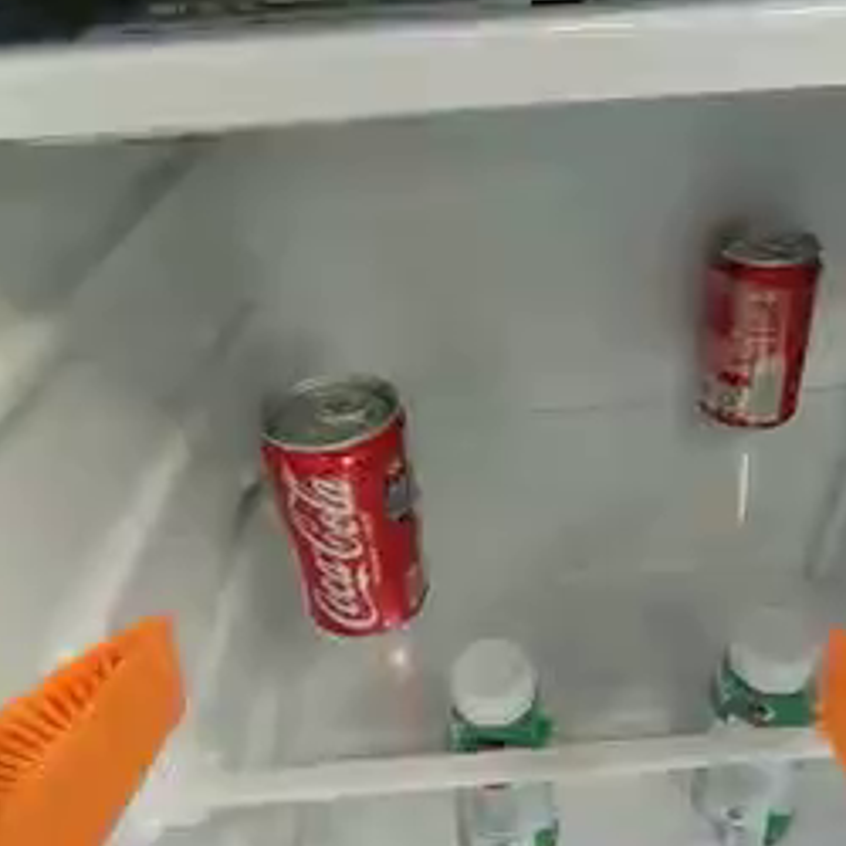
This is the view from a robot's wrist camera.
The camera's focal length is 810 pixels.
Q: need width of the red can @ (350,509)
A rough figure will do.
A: Just about 5 cm.
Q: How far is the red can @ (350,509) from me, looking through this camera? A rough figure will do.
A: It's roughly 31 cm from the lens.
